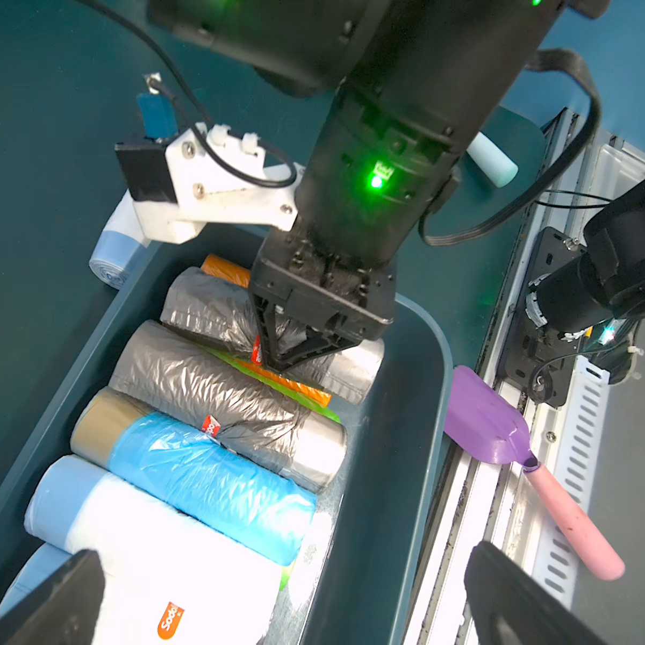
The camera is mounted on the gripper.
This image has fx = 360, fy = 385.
**How close are the fingertips to the white roll at pixel <162, 537>, distance-wise?**
Around 13.8 centimeters

